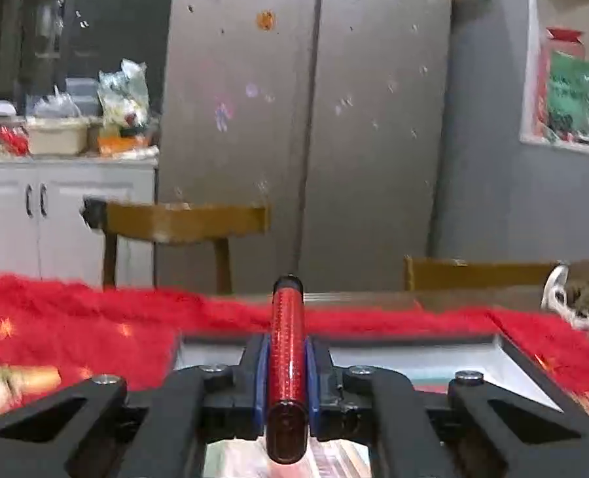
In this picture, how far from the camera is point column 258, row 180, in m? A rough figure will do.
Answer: about 1.50 m
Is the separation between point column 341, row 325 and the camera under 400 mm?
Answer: no
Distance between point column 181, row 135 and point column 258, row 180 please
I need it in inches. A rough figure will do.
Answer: about 11 in
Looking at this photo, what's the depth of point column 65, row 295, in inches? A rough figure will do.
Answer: about 21 in
